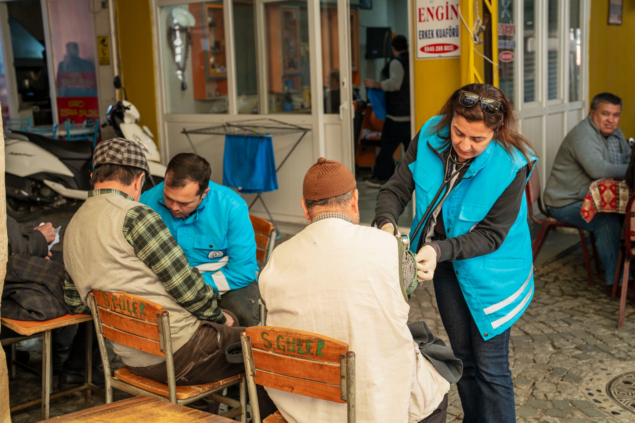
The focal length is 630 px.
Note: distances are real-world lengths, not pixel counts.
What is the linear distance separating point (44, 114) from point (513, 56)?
784cm

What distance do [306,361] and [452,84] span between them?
158 inches

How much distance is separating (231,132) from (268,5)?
1367 mm

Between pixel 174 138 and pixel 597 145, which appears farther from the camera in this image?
pixel 174 138

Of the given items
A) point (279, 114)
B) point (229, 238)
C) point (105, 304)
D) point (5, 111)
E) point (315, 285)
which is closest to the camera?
point (315, 285)

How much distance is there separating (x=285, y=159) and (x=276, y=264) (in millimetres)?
4637

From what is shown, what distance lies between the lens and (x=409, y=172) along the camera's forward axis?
2.52 metres

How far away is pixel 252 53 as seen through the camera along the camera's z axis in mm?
6777

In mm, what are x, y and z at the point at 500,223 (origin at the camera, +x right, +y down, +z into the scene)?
(653, 41, 2246)

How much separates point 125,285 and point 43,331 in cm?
67

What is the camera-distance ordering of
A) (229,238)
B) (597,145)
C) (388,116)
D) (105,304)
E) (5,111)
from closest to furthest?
1. (105,304)
2. (229,238)
3. (597,145)
4. (388,116)
5. (5,111)

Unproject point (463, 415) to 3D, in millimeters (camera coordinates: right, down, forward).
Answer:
(691, 969, 2977)

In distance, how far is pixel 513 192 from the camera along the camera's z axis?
2246mm

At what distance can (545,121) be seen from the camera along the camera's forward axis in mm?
6695

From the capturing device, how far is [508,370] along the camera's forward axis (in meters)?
2.40

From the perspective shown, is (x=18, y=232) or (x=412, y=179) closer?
(x=412, y=179)

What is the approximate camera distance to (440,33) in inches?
207

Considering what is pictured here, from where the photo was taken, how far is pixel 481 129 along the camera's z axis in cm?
219

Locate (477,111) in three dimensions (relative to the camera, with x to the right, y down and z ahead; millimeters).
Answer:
(554, -348, 2176)

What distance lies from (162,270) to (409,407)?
1044 millimetres

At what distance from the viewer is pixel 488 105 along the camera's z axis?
216cm

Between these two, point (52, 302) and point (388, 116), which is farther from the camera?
point (388, 116)

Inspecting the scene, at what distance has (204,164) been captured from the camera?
2.92 m
